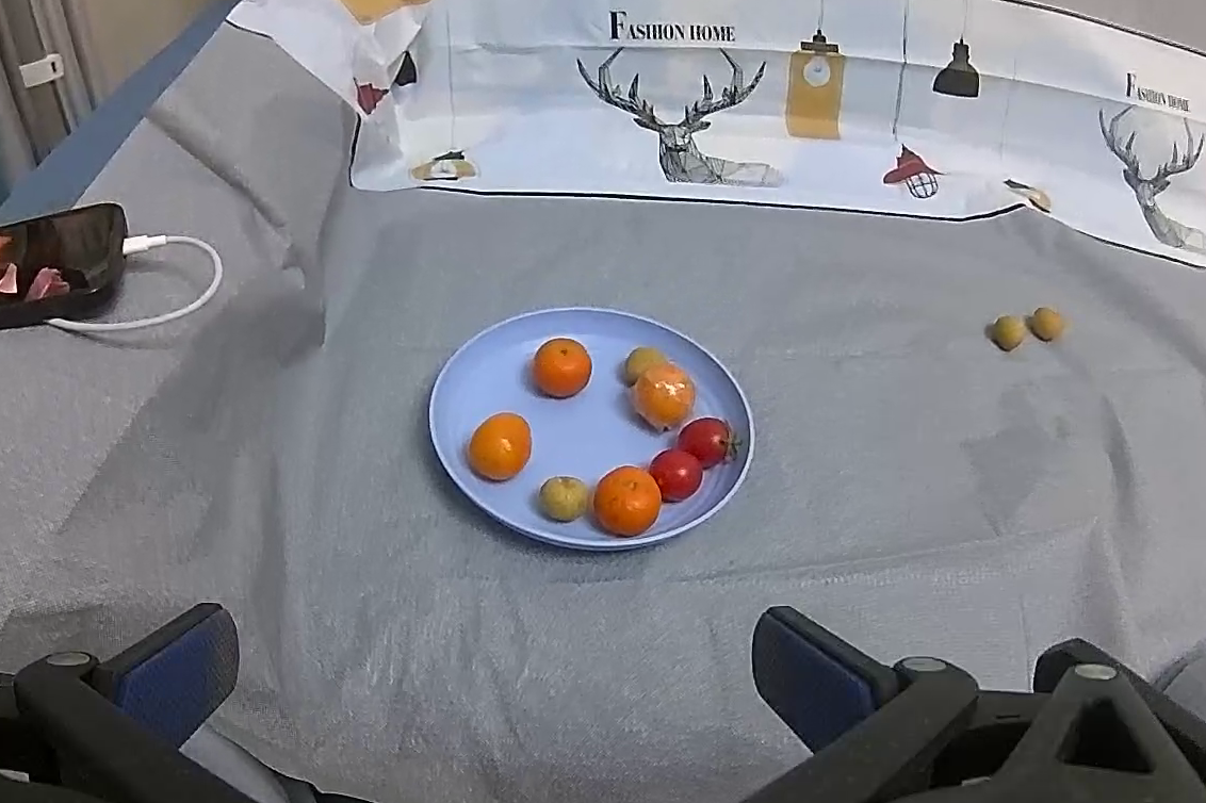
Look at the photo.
If this photo were rotated a full 360 degrees, would the phone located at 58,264 end up to the left or right of the small yellow fruit located at 561,495?
[a] right
[b] left
b

Would a robot that believes the small yellow fruit located at 561,495 is further right than the phone in this view be mistaken?
[a] no
[b] yes
a

If the camera were level and pointing due north, would the grey cloth located at 946,495 be toward the east or west?
[a] west
[b] east
b

